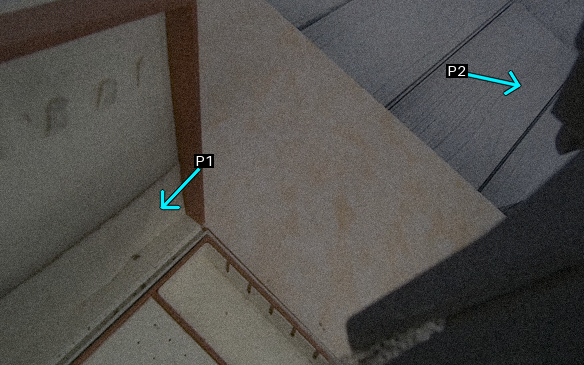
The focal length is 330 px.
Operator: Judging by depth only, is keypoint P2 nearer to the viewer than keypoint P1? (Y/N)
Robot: N.
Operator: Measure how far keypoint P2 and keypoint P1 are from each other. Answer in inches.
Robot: 22.2
